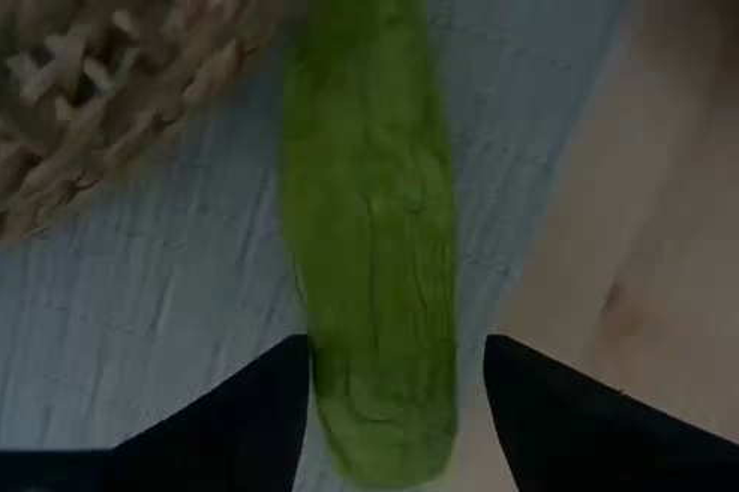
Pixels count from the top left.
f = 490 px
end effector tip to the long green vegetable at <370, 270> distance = 0.02 m
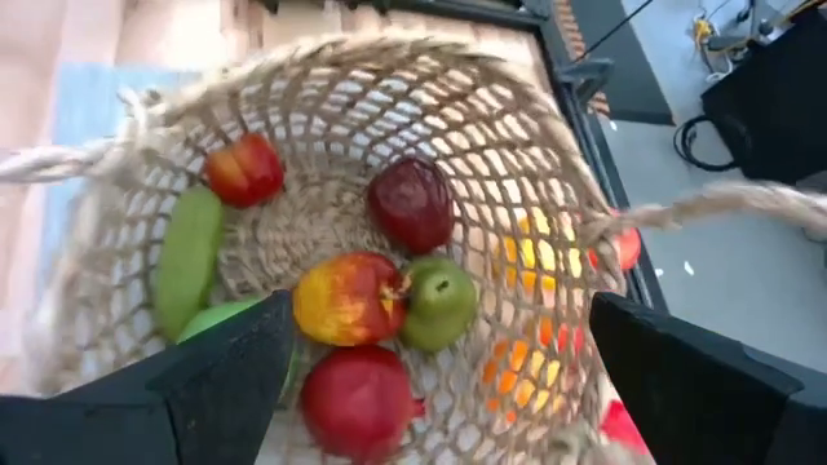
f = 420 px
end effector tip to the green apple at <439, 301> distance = 0.20 m
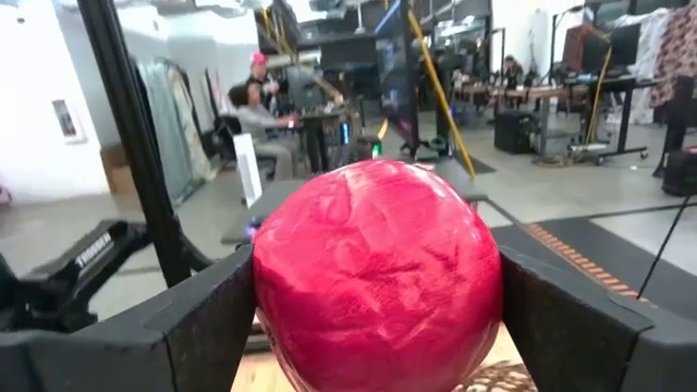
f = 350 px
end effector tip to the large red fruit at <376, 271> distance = 0.03 m
